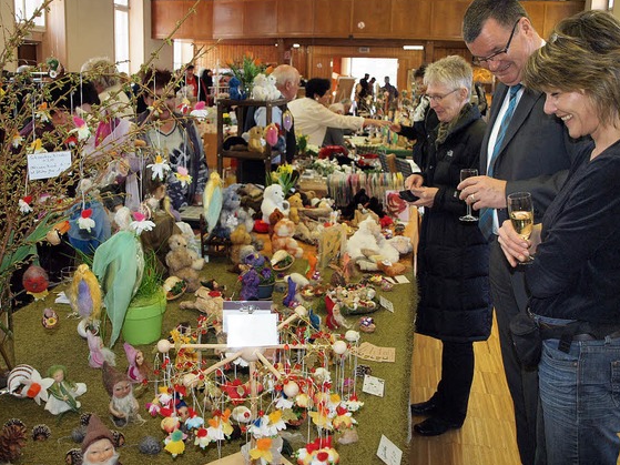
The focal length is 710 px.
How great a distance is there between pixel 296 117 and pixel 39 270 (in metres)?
4.26

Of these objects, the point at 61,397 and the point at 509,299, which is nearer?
the point at 61,397

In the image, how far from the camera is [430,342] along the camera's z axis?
420 cm

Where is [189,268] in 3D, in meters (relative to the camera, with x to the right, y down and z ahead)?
(-0.44, 0.13, 2.57)

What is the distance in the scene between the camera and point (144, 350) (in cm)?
205

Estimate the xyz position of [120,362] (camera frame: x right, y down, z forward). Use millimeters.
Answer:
(-531, 363, 1980)

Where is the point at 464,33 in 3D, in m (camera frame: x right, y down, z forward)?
(0.48, -0.62, 2.21)

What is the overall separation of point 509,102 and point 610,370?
0.94 meters

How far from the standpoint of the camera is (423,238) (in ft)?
9.42

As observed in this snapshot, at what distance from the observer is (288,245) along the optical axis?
303cm

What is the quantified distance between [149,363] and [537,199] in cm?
116

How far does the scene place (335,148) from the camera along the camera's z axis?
575 centimetres

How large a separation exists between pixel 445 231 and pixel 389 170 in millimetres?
2706

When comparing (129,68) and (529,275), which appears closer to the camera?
(529,275)

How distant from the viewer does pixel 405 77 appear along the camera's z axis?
554 inches

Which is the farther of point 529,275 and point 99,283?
point 99,283

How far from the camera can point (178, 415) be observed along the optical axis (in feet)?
4.95

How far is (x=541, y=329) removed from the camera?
160 cm

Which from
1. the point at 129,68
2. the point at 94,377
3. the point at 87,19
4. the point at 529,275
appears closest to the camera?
the point at 529,275

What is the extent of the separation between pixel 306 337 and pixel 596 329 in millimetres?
656

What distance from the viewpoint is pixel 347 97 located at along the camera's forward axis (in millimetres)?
10490

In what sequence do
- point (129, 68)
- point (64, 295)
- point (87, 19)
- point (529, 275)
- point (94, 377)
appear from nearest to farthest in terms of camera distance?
1. point (529, 275)
2. point (94, 377)
3. point (64, 295)
4. point (87, 19)
5. point (129, 68)

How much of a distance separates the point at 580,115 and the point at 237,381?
932 mm
